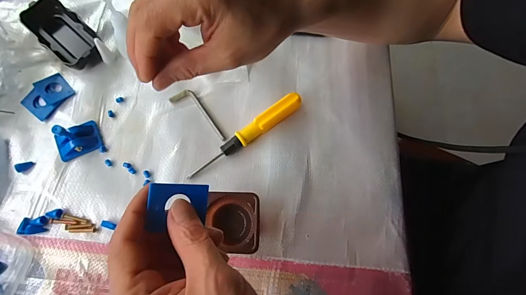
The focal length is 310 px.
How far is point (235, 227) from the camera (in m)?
0.278
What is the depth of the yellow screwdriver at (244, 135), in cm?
32.3
